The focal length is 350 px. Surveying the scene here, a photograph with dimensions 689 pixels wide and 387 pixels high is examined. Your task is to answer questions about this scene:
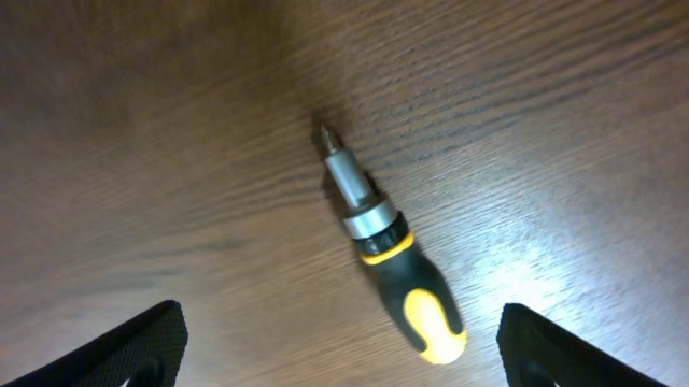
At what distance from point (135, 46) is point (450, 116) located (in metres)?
0.135

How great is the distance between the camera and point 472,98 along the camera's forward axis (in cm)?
15.0

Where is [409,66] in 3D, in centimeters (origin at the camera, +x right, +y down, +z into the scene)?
(2.9, -5.3, 14.6)

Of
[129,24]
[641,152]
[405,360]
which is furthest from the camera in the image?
[405,360]

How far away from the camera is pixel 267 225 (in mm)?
166

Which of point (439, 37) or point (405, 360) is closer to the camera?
point (439, 37)

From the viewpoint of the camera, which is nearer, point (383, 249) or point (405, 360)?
point (383, 249)

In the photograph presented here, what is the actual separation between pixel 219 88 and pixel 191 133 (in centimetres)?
2.4

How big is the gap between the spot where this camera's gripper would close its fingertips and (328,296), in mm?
86

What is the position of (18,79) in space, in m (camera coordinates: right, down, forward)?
(-0.134, -0.047, 0.144)

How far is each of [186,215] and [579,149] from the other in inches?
7.25

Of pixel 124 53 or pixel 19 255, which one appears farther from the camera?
pixel 19 255

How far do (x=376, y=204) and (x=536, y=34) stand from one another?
3.81 inches

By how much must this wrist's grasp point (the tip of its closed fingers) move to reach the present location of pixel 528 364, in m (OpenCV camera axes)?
(0.044, 0.005, -0.014)

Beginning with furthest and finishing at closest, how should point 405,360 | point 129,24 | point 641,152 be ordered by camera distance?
point 405,360, point 641,152, point 129,24

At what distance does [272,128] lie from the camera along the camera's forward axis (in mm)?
152

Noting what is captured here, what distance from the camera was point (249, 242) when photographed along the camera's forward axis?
16.9 cm

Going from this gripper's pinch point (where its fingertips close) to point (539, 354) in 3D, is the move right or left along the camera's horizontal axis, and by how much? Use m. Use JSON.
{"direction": "right", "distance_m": 0.044}

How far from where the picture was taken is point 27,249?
0.167 metres

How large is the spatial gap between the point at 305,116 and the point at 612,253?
0.167 m

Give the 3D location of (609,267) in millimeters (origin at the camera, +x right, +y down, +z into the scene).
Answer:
(138, 38, 177)

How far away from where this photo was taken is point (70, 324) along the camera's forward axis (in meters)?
0.181

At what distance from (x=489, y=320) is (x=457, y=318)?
3.9 cm

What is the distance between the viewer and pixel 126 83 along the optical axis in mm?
145

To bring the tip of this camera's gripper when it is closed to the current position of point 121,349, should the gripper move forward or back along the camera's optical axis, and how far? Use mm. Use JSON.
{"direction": "back", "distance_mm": 26}

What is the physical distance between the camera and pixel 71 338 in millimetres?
183

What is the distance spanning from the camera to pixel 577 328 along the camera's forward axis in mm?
188
